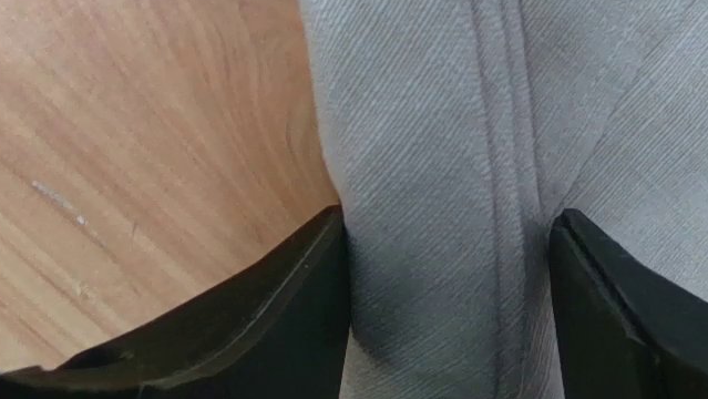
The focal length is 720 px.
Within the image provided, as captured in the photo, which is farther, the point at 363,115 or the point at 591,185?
the point at 591,185

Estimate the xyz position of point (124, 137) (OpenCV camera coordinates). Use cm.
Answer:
(-4.5, -1.3, 14.8)

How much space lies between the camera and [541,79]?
141mm

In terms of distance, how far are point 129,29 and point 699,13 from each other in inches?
4.53

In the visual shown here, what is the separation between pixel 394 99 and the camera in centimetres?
12.6

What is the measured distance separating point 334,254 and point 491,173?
1.28 inches

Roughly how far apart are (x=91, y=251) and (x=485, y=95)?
0.287ft

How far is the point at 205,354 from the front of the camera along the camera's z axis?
0.081m

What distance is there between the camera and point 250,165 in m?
0.151

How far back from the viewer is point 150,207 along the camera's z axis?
0.503 feet

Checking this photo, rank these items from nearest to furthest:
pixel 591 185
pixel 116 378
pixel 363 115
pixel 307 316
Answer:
pixel 116 378 < pixel 307 316 < pixel 363 115 < pixel 591 185

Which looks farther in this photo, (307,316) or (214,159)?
(214,159)

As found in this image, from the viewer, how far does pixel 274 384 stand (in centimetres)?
9.0

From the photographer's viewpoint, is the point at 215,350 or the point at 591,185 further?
the point at 591,185

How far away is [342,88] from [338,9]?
1.4 centimetres

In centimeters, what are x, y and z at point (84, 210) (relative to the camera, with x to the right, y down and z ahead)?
(-5.3, 0.2, 15.3)

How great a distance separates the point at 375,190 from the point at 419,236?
0.48 inches

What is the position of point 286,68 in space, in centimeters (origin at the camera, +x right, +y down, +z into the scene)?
(-1.3, -2.6, 14.4)

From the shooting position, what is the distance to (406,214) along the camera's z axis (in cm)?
13.2

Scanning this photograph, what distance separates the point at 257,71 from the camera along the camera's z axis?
0.144m

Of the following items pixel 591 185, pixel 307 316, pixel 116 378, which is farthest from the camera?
pixel 591 185

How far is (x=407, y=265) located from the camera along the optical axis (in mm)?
136

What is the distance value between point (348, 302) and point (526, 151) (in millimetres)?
46
